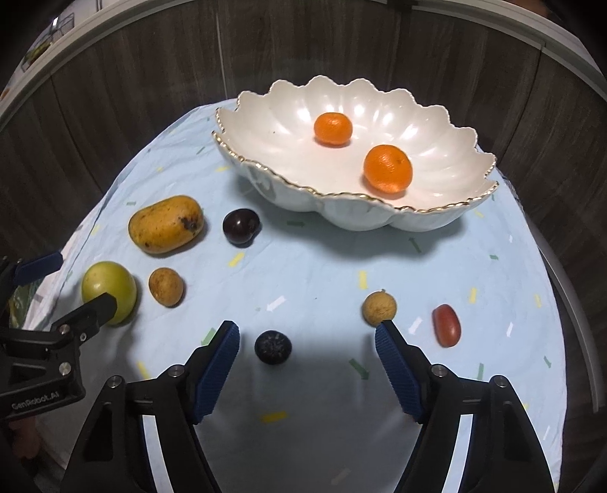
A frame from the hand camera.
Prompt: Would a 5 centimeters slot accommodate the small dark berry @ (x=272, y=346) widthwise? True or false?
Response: True.

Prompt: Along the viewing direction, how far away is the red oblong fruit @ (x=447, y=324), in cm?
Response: 13.2 centimeters.

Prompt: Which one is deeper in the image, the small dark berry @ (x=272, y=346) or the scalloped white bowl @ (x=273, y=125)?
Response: The more distant is the scalloped white bowl.

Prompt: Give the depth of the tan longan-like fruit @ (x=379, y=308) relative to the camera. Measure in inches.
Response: 5.2 inches or so.

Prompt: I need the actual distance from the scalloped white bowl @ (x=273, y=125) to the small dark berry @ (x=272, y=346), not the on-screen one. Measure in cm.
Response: Around 25.6 centimeters, point to point.

